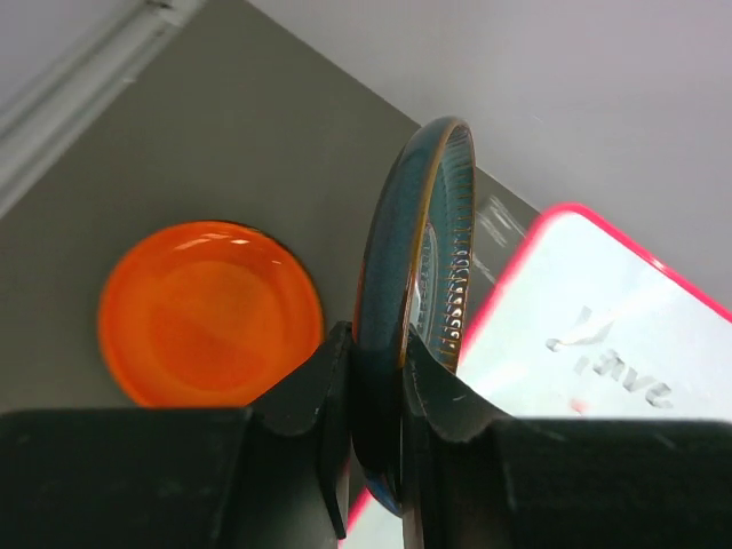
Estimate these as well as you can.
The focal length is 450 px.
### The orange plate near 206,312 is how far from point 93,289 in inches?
3.1 inches.

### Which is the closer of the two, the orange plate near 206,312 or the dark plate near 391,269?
The dark plate.

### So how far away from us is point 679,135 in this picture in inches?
18.0 inches.

